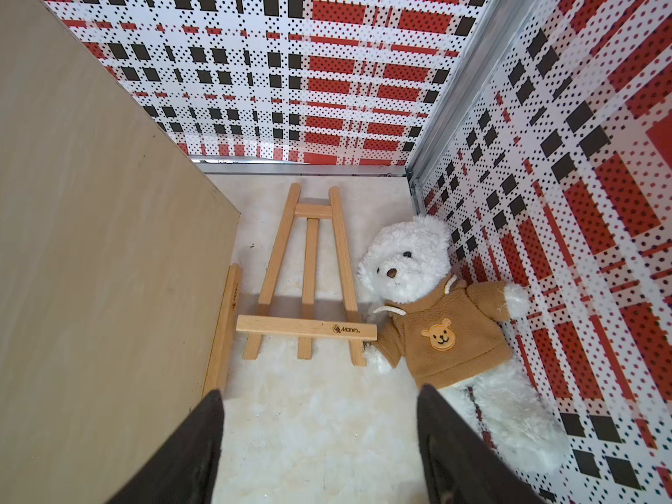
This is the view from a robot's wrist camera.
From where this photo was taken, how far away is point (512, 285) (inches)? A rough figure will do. 14
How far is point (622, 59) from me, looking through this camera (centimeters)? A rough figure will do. 26
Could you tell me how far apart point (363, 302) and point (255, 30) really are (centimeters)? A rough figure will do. 40
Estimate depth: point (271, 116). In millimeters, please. 506
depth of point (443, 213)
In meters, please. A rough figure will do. 0.55
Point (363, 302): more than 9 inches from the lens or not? Yes
